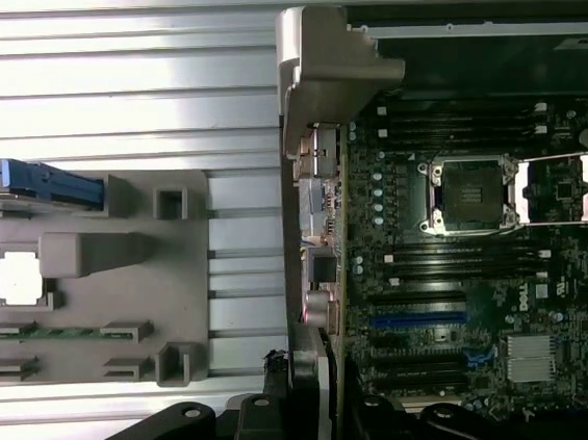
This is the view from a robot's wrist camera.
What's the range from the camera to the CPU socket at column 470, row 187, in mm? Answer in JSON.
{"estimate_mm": 385}
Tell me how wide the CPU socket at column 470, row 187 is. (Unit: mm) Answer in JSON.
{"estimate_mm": 80}
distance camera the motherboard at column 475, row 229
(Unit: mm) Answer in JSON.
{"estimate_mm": 388}
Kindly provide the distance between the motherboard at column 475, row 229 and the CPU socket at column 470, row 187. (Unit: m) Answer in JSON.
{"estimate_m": 0.040}
